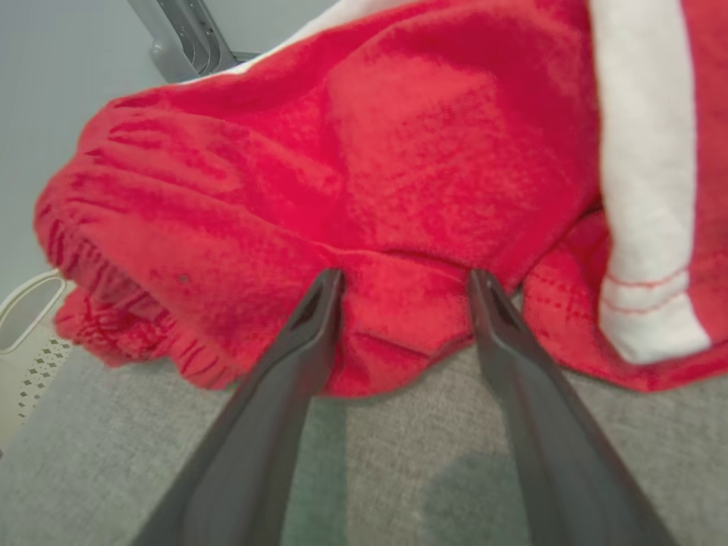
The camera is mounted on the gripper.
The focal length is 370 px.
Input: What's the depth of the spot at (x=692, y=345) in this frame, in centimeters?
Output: 6.4 cm
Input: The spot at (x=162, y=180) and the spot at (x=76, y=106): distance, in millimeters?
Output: 456 mm
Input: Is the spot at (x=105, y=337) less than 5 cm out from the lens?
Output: no
